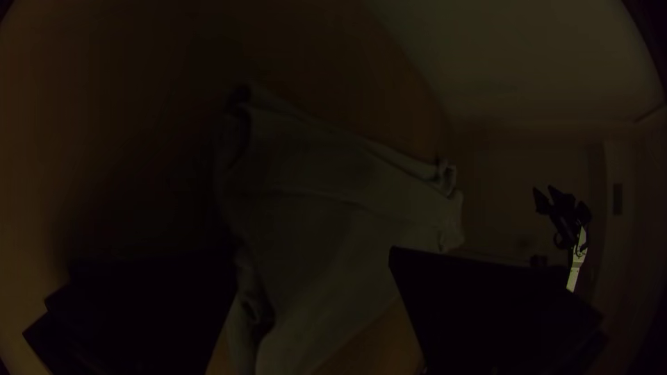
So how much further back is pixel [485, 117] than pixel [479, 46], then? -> 48cm
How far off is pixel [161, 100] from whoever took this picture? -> 8cm
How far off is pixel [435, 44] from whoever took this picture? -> 38cm
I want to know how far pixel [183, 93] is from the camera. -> 9cm
